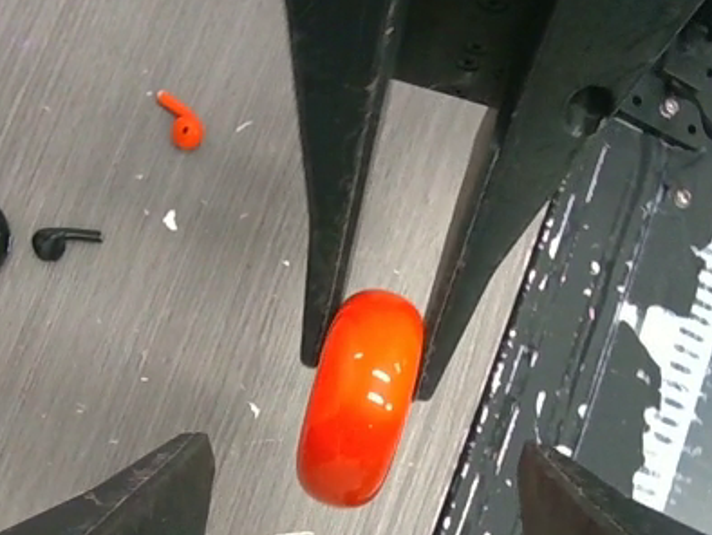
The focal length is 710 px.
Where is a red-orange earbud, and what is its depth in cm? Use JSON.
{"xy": [185, 131], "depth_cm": 36.4}
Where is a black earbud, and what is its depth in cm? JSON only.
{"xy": [49, 241], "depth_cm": 34.1}
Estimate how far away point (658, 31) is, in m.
0.110
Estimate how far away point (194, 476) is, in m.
0.135
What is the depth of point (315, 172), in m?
0.139
